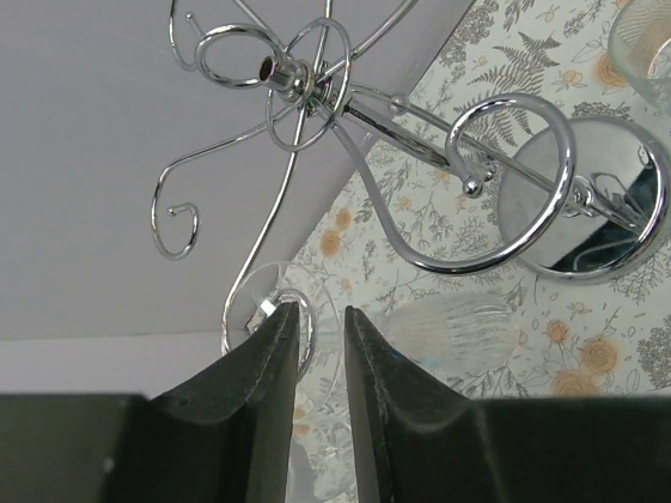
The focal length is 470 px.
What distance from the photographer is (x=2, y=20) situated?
35.5 cm

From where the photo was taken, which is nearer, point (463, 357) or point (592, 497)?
point (592, 497)

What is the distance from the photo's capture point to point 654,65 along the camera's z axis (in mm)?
320

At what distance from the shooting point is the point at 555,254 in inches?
16.29

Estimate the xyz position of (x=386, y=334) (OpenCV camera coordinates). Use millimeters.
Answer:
(62, 100, 564)

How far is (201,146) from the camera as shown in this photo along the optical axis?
51.7 centimetres

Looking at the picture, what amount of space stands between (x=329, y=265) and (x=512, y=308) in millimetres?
270

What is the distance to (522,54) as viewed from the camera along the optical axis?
473mm

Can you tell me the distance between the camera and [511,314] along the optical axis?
0.459 meters

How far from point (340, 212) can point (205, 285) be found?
227 millimetres

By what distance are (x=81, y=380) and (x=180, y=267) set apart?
19.1cm

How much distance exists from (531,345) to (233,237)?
395 mm

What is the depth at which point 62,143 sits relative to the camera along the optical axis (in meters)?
0.441

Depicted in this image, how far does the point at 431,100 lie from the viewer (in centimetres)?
55.0

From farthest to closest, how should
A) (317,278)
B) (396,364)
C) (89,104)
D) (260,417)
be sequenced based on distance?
(317,278) > (89,104) > (396,364) > (260,417)

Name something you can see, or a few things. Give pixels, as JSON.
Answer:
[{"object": "wine glass", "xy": [254, 310]}]

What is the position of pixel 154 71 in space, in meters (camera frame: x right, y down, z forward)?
(-0.169, -0.168, 0.435)

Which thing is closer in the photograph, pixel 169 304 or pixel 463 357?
pixel 463 357
